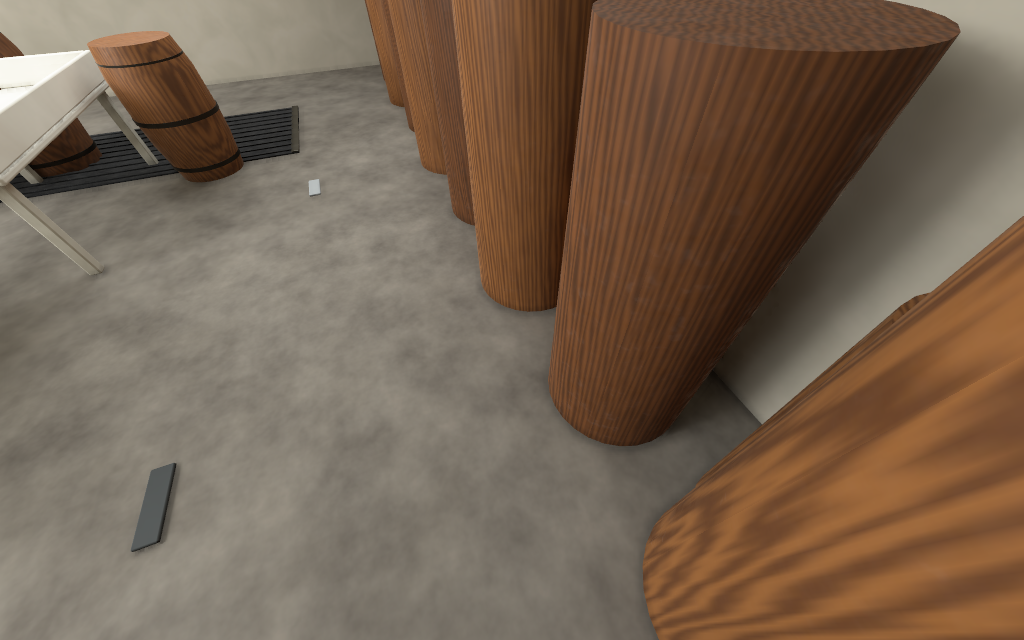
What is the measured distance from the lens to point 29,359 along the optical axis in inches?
66.85

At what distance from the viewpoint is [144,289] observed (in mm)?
2003

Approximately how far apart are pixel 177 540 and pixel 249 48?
5363mm

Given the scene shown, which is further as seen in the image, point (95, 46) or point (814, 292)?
point (95, 46)

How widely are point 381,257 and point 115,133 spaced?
3.44 m

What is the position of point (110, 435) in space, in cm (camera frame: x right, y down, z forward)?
(-160.8, 46.3, 144.6)

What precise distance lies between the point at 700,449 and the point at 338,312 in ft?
5.82

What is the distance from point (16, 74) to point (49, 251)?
4.310 ft

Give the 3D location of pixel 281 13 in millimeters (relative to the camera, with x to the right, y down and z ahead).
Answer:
(-2653, -3527, 4155)

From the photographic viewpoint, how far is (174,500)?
1.28m

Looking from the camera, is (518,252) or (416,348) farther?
(416,348)

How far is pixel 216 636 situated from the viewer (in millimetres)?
1042

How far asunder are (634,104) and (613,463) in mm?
1182

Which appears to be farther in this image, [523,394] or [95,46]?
[95,46]

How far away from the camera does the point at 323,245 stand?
224.5 centimetres

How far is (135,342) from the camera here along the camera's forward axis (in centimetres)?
175.7

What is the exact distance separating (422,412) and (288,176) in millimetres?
2443

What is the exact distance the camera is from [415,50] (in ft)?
7.33

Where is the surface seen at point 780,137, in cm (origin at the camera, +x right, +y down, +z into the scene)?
(39.3, -26.7, 52.8)

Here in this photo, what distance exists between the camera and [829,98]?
0.49 meters

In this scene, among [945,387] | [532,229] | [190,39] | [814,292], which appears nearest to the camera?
[945,387]

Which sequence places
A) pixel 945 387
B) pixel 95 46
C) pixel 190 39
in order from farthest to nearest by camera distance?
1. pixel 190 39
2. pixel 95 46
3. pixel 945 387

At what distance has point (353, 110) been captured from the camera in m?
3.74
